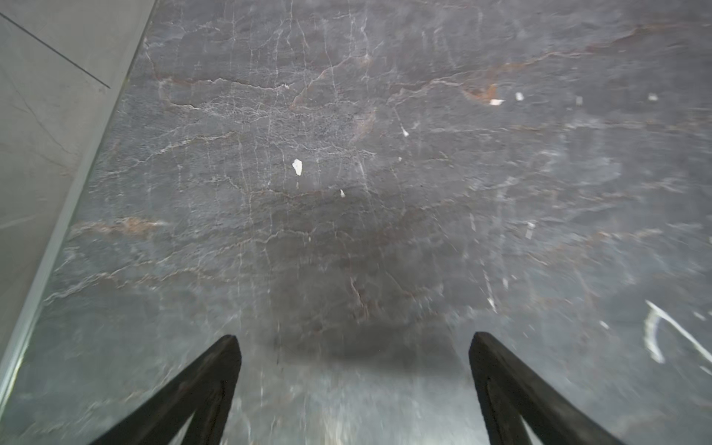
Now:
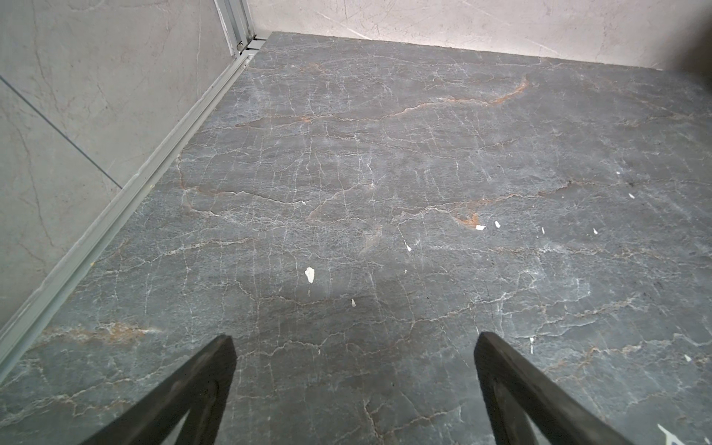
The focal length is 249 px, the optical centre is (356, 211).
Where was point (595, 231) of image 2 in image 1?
[653, 97]
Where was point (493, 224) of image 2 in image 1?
[514, 97]
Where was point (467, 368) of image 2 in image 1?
[454, 251]
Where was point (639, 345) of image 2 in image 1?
[658, 229]
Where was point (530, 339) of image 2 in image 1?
[529, 225]
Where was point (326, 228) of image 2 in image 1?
[313, 116]
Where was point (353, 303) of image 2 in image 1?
[342, 193]
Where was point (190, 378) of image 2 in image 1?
on the gripper
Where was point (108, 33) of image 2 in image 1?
out of view
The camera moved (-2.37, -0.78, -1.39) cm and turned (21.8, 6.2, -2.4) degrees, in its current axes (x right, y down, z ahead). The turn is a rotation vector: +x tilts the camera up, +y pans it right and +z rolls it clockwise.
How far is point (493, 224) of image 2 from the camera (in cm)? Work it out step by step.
In image 1: (514, 97)
Lens distortion: small, but non-square pixels can throw off triangulation
Depth: about 18.8 cm
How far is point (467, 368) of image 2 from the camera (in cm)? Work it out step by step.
In image 1: (454, 251)
Lens distortion: small, but non-square pixels can throw off triangulation
Depth: about 13.8 cm
